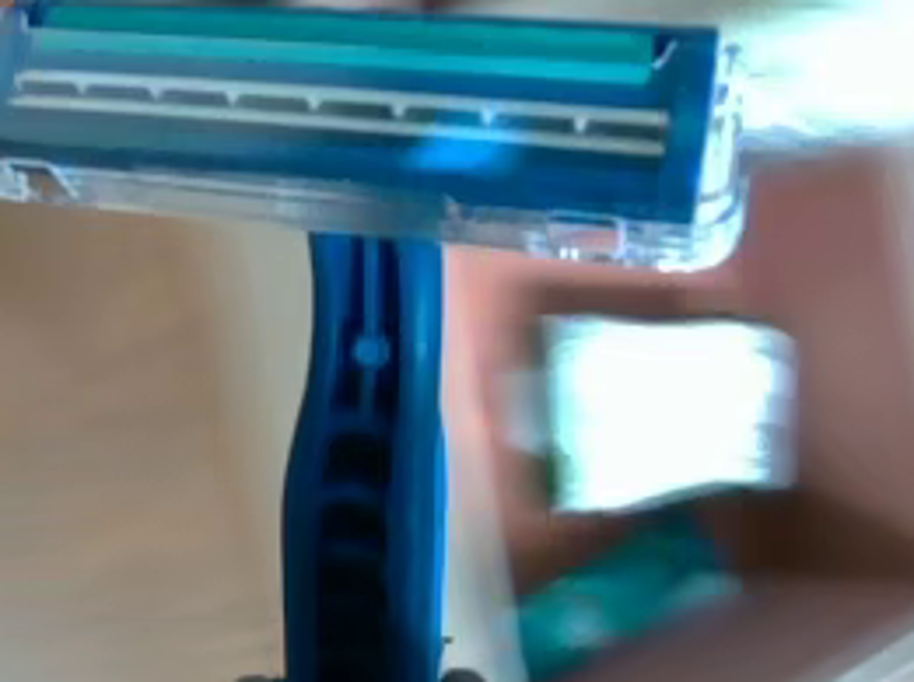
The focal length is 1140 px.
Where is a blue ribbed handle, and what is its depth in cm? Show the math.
Location: (365, 480)
Edge pixels: (285, 596), (439, 596)
Apparent size = 439 − 285 = 154 px
Actual size ≈ 1.1 cm
Distance = focal length × actual size / apparent size = 1140 × 1.1 / 154 = 8.1 cm
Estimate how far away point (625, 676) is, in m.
0.322
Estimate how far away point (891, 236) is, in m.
0.331
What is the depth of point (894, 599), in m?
0.330
